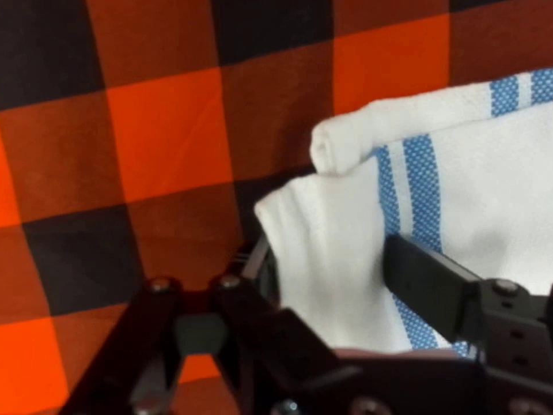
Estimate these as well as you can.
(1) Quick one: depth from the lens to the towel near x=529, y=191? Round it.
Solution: 15 cm.
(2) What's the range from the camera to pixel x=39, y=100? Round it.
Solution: 14 cm.
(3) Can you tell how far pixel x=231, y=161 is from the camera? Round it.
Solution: 15 cm.
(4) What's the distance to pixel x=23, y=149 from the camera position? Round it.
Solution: 15 cm.
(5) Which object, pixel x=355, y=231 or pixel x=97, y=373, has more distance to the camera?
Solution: Pixel x=355, y=231.
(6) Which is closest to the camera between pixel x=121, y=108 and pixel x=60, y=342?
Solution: Pixel x=121, y=108.
